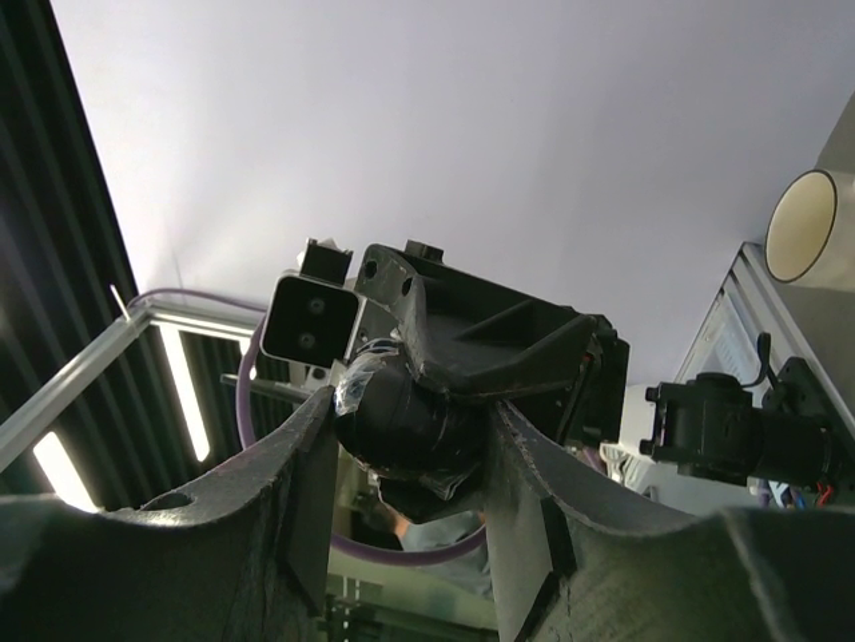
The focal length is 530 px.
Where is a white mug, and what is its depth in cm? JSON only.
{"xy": [811, 226], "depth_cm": 41.0}
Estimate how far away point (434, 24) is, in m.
0.576
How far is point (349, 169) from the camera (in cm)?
70.0
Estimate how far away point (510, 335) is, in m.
0.174
